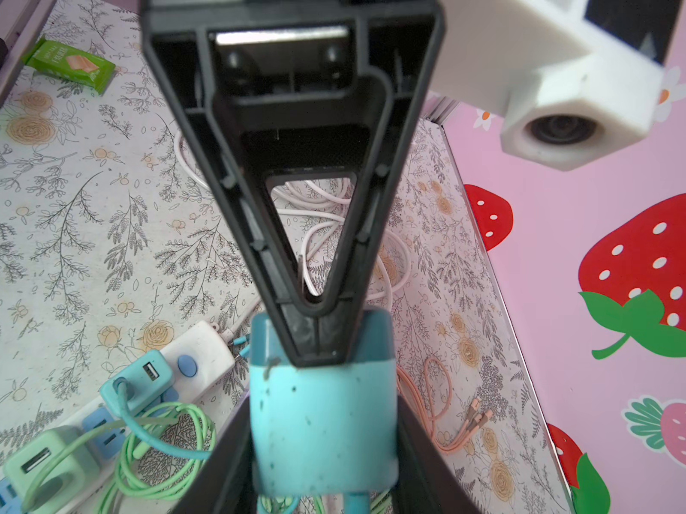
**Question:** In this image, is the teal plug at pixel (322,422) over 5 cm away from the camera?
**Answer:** yes

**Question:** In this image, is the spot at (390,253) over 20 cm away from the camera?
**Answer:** yes

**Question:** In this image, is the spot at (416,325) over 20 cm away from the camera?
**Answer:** yes

